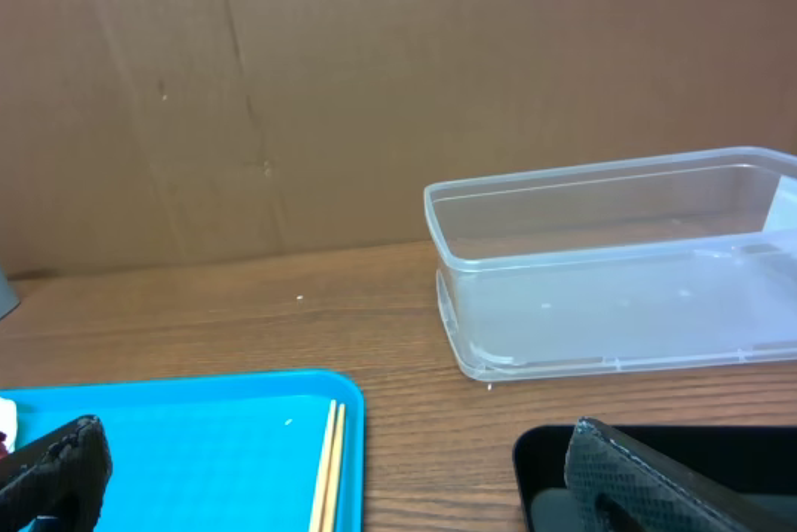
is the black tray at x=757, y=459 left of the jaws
nope
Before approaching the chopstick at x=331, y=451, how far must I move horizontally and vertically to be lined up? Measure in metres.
0.004m to the left and 0.177m down
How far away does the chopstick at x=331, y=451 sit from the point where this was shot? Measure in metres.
approx. 0.324m
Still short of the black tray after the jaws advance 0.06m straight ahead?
yep
